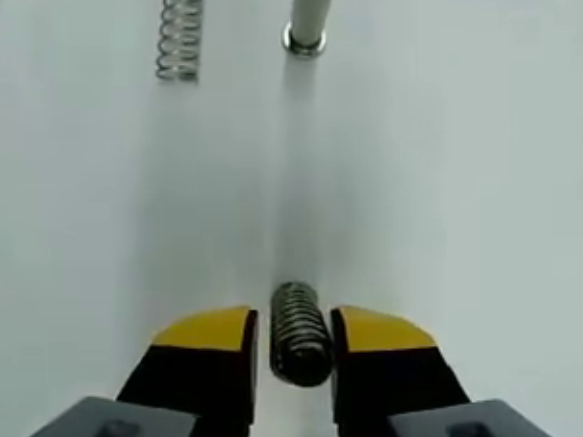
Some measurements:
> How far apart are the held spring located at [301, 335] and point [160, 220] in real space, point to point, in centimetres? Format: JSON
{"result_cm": 6.7}
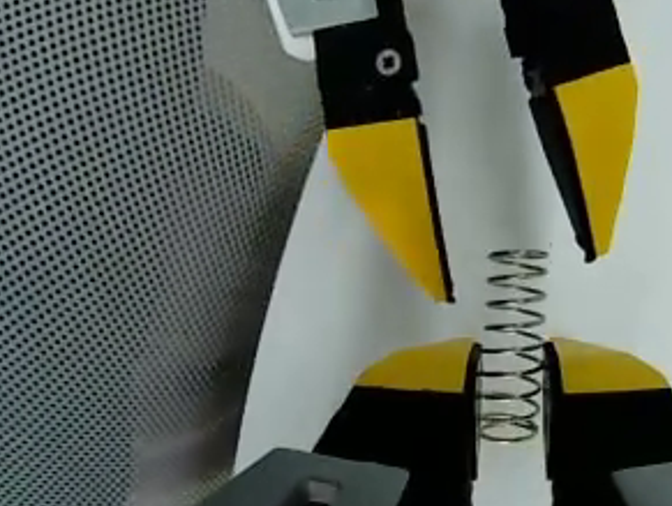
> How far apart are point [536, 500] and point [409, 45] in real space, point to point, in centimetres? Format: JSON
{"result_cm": 18.7}
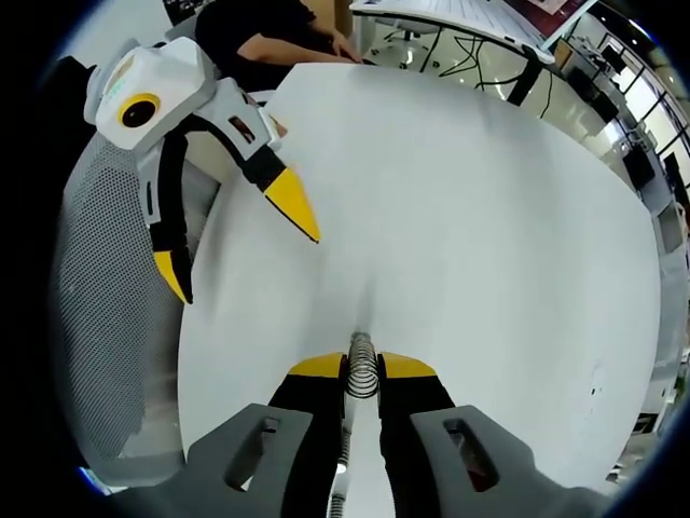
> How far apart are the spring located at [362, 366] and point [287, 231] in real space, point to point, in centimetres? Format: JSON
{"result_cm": 15.4}
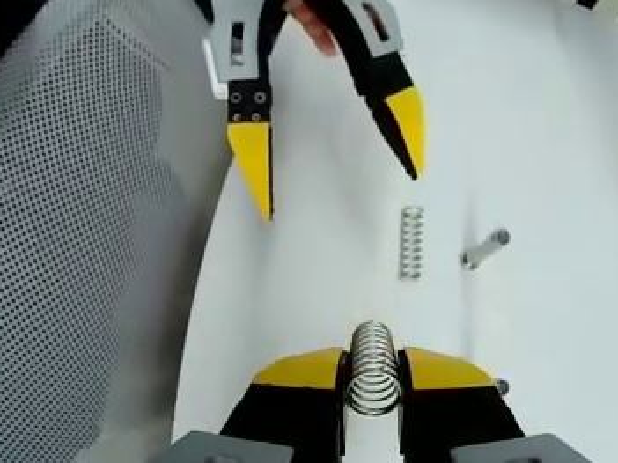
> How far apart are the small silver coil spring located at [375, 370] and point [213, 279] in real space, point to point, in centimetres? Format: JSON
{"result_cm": 18.2}
